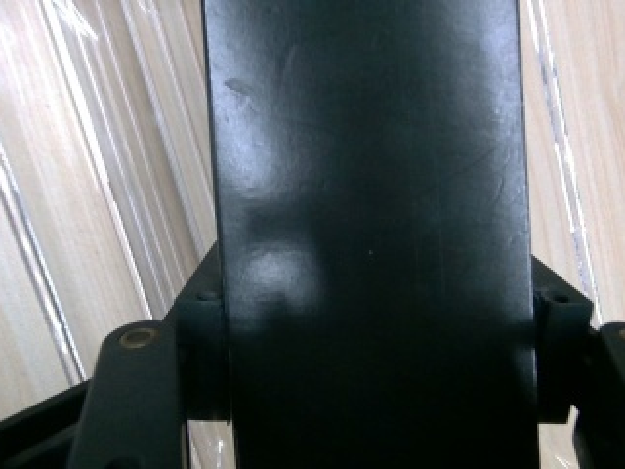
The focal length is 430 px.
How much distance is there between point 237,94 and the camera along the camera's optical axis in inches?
2.66

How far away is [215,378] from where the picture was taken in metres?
0.074

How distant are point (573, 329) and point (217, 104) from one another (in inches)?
2.78

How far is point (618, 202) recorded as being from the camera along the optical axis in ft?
0.733

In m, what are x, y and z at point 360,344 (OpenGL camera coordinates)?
(0.008, -0.018, -0.069)

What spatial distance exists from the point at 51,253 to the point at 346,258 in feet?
0.515

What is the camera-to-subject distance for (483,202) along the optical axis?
67 mm

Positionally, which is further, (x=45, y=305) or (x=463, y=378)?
(x=45, y=305)

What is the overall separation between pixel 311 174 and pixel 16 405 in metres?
0.183

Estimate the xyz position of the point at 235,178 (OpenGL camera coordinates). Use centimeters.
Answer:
(-1.2, 0.9, -6.9)

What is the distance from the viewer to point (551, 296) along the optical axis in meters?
0.075

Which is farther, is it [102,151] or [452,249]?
[102,151]

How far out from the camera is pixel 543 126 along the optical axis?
0.214 meters

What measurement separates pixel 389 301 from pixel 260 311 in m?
0.021

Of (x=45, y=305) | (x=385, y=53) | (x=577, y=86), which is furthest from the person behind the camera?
(x=577, y=86)

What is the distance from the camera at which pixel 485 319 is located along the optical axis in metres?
0.068

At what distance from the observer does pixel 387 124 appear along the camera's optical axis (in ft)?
0.219

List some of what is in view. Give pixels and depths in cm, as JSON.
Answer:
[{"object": "dark flat box", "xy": [370, 225], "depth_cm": 6.8}]
